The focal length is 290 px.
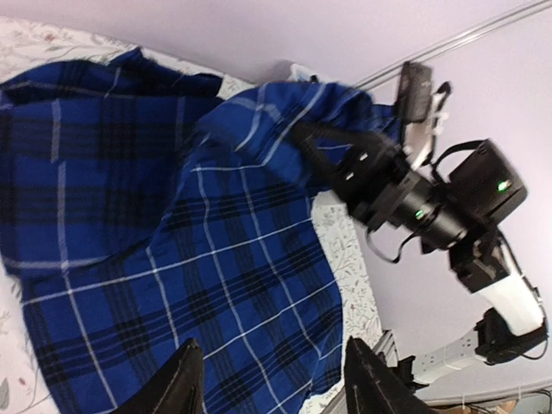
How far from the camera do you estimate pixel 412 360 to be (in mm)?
552

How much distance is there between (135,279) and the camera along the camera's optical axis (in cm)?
29.3

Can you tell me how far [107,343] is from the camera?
0.237 m

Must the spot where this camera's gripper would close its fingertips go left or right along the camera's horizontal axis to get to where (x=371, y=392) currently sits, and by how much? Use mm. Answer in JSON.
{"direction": "right", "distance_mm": 25}

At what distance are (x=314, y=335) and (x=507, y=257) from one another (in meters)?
0.319

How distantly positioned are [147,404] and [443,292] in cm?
85.9

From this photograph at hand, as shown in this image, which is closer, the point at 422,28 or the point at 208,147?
the point at 208,147

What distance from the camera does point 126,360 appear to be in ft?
0.803

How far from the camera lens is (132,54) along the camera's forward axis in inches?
12.37

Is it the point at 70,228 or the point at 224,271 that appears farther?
the point at 224,271

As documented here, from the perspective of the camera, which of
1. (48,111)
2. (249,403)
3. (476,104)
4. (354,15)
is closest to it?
(48,111)

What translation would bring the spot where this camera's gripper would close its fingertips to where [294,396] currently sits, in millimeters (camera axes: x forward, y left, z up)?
(285, -32, -240)

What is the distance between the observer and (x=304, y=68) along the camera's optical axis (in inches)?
24.99

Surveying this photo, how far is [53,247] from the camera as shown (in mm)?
233

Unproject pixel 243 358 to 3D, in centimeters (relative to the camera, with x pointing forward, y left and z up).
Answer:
(36.6, 4.1, -21.4)

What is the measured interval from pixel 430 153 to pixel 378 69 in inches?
25.16

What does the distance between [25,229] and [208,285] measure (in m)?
0.237

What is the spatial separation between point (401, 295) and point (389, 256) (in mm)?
125

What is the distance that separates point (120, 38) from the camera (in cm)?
39.1

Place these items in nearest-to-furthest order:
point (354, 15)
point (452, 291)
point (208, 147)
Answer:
1. point (208, 147)
2. point (354, 15)
3. point (452, 291)

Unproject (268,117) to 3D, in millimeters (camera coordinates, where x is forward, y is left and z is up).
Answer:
(230, 4, 69)

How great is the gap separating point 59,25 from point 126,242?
1.127 feet

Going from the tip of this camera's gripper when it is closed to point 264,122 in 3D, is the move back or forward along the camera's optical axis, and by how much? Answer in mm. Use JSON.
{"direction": "forward", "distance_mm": 134}

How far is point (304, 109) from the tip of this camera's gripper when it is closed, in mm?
196

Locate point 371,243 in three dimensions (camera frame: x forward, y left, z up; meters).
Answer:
(0.847, -0.295, -0.122)

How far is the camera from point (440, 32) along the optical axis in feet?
1.970

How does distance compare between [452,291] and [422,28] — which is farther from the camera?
[452,291]
